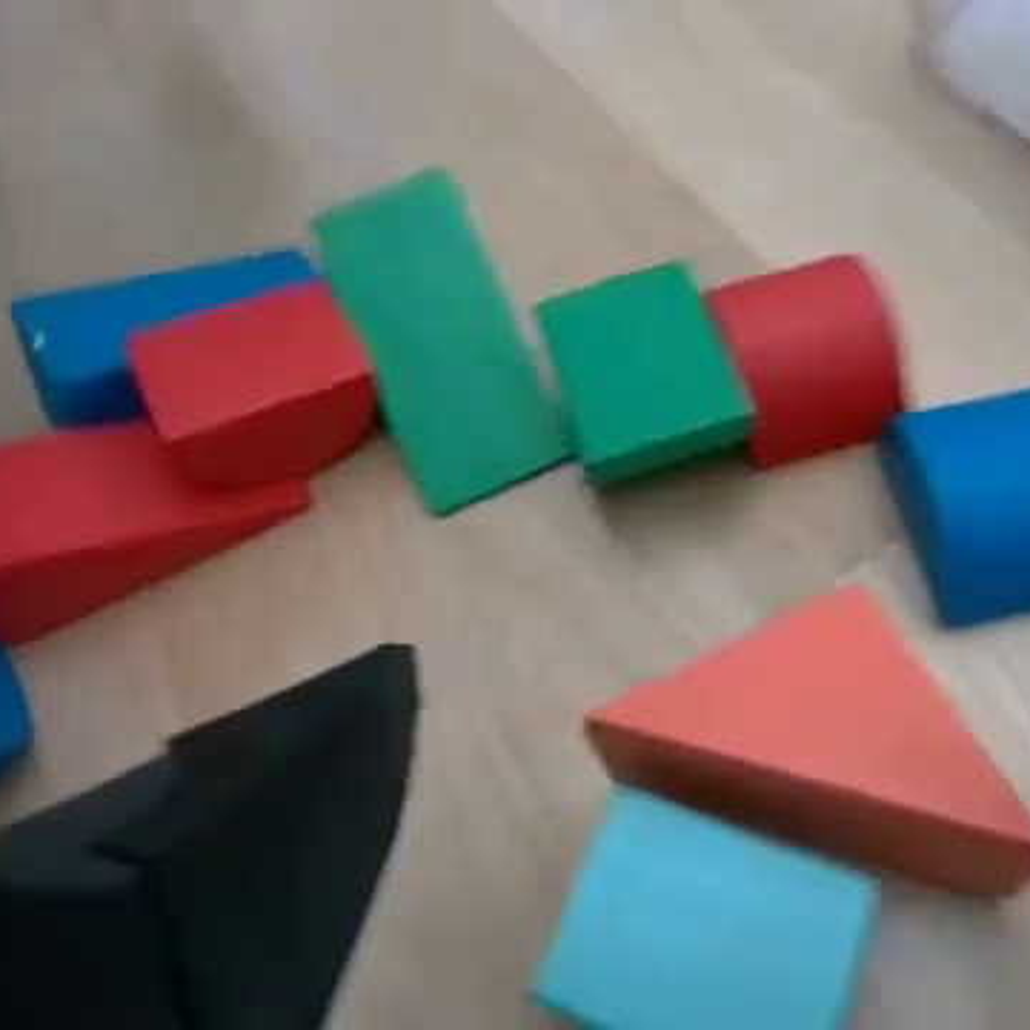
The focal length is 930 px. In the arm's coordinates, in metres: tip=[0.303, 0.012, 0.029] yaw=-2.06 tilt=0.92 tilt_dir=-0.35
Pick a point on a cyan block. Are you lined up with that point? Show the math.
Cyan block: at (696, 916)
Going straight down, the gripper lands at: (754, 712)
Offset right in the picture ≈ -0.009 m
Offset up in the picture ≈ -0.023 m
Picture right, in the arm's axes = (cos(yaw), sin(yaw)) = (cos(-2.06), sin(-2.06)) = (-0.470, -0.883)
Picture up, in the arm's axes = (-sin(yaw), cos(yaw)) = (0.883, -0.470)
Move = offset right * picture right + offset up * picture up = -0.009 * (-0.470, -0.883) + (-0.023) * (0.883, -0.470) = (-0.016, 0.019) m
Goal = tip + move = (0.303, 0.012) + (-0.016, 0.019) = (0.287, 0.031) m
Length of the move = sqrt((-0.016)^2 + 0.019^2) = 0.025 m
Lined up (within 0.02 m)? 0.025 >= 0.02, so no
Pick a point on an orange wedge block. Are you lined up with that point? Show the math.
Orange wedge block: at (839, 728)
Going straight down, the gripper lands at: (754, 712)
Offset right in the picture ≈ 0.010 m
Offset up in the picture ≈ -0.002 m
Picture right, in the arm's axes = (cos(yaw), sin(yaw)) = (cos(-2.06), sin(-2.06)) = (-0.470, -0.883)
Picture up, in the arm's axes = (-sin(yaw), cos(yaw)) = (0.883, -0.470)
Move = offset right * picture right + offset up * picture up = 0.010 * (-0.470, -0.883) + (-0.002) * (0.883, -0.470) = (-0.006, -0.008) m
Goal = tip + move = (0.303, 0.012) + (-0.006, -0.008) = (0.297, 0.004) m
Length of the move = sqrt((-0.006)^2 + (-0.008)^2) = 0.010 m
Lined up (within 0.02 m)? 0.010 < 0.02, so yes
